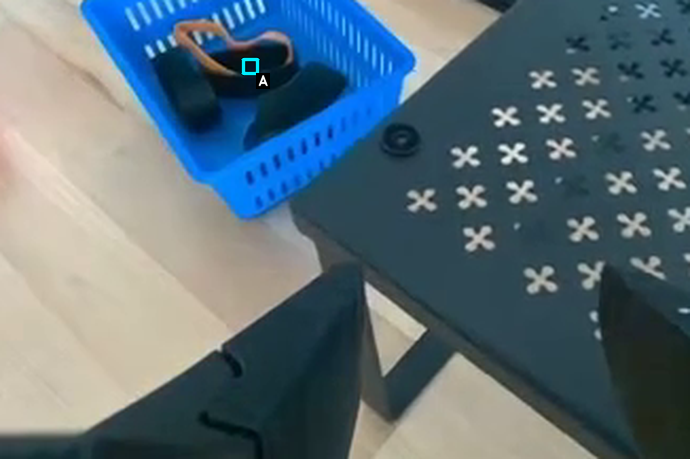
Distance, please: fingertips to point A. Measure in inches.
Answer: 12.0 inches
